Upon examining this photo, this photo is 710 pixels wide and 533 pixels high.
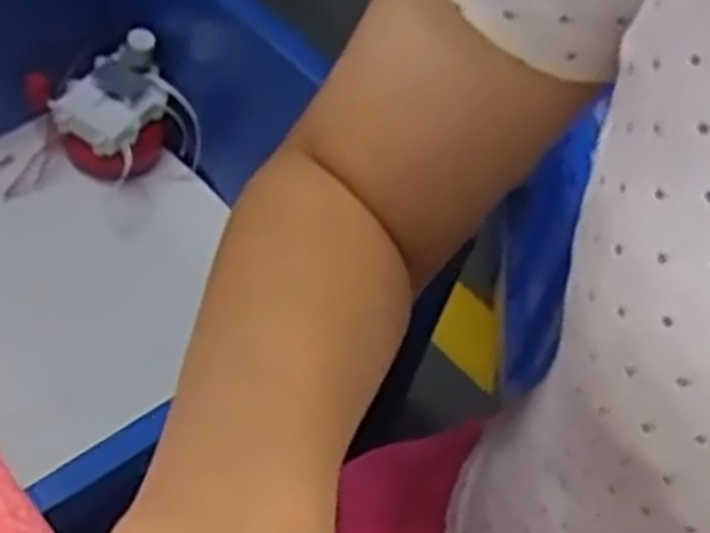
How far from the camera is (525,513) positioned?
318mm

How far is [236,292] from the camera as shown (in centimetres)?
29.7

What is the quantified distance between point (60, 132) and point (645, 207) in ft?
2.20

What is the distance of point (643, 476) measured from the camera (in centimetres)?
24.0

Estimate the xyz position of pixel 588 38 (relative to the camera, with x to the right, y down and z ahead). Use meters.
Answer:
(0.056, -0.056, 0.268)

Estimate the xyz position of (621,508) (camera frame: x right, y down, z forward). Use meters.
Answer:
(0.065, 0.060, 0.256)

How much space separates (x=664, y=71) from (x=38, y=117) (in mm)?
703

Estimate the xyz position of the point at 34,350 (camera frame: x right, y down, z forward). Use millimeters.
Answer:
(-254, 66, 760)

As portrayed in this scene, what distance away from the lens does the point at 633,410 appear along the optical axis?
23.6 centimetres

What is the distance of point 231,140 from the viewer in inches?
34.39

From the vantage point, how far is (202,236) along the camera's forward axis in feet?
2.77

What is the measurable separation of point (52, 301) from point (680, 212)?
64.1 centimetres

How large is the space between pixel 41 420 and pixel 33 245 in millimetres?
144

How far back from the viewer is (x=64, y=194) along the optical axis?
819 mm

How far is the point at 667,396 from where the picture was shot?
227 millimetres

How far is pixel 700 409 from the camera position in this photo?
22.2 centimetres
